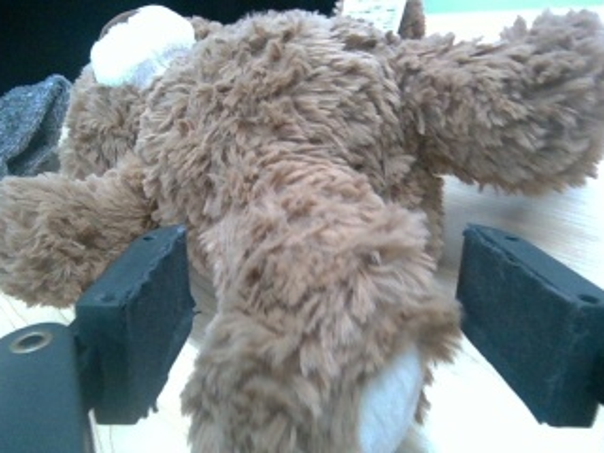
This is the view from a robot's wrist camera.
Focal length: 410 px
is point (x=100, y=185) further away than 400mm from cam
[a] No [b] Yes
[a]
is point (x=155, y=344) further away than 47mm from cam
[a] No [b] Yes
[b]
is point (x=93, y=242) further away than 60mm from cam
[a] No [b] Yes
[b]
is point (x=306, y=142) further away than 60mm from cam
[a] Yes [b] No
[a]
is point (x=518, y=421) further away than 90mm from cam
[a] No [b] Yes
[b]
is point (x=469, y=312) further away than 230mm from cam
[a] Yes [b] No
[b]
